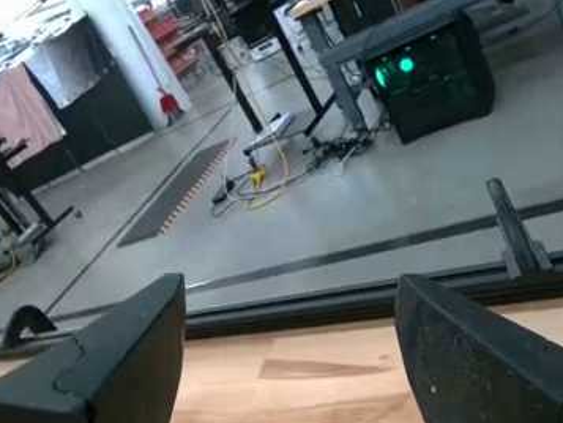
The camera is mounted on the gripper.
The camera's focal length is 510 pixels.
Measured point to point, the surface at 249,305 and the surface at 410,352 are 365 mm apart.
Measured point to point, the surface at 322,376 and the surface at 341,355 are 21 mm apart.
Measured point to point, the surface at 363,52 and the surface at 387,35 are 163 mm apart.
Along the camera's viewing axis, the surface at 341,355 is 373 mm out.
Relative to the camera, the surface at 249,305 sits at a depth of 453 mm.
